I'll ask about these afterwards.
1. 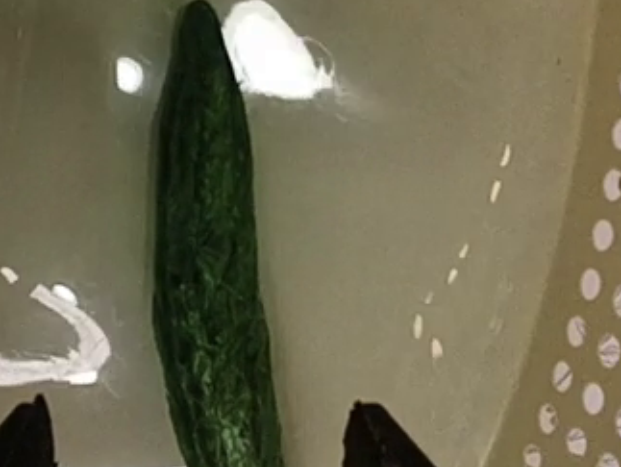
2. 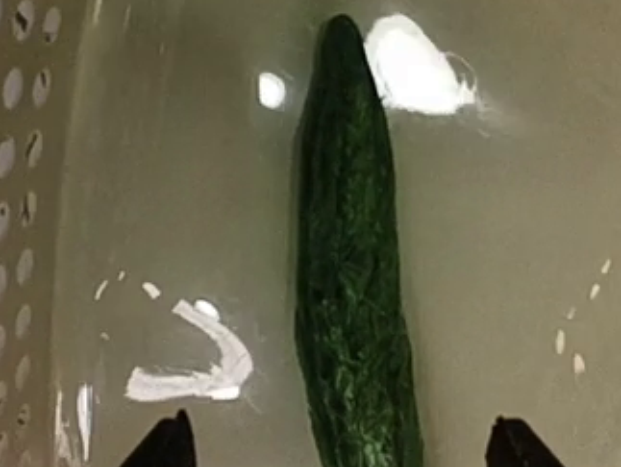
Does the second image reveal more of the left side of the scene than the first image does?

Yes.

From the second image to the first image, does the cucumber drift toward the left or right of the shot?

Left.

